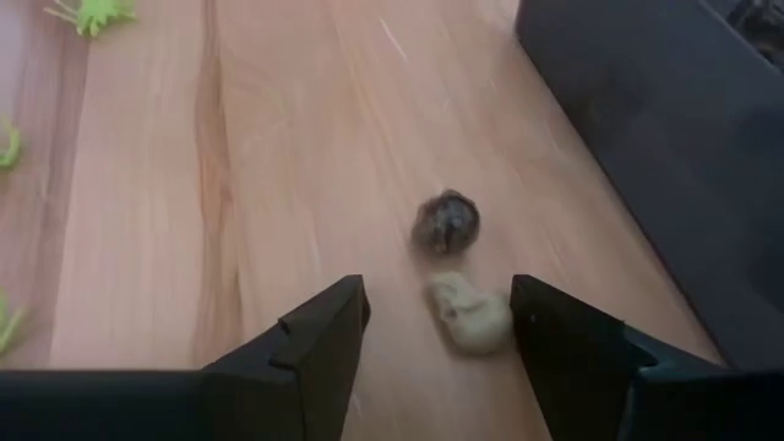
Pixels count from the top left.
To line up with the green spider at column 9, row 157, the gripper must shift left.
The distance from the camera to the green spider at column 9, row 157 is 0.122 m.
